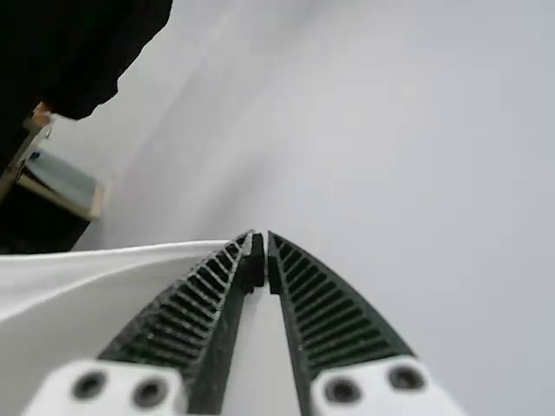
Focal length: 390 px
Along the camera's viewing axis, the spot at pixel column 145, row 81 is 118 cm out.
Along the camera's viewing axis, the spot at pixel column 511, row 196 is 38 cm out.
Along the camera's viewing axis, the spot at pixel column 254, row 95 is 85 cm out.
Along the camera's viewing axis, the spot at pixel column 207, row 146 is 91 cm out.
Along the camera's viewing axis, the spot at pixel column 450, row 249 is 40 cm out.
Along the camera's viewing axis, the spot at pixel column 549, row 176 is 36 cm out.
